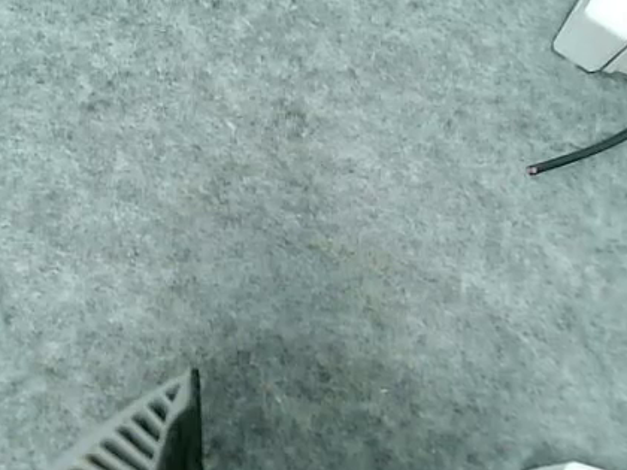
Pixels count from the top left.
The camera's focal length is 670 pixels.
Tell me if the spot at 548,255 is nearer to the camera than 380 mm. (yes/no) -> Yes
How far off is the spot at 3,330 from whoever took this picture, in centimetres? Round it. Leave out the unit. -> 16
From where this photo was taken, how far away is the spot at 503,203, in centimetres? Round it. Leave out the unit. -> 23
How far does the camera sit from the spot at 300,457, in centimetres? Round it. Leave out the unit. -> 17
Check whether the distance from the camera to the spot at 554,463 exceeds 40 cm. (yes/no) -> No
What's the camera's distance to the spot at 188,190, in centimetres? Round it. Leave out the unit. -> 19
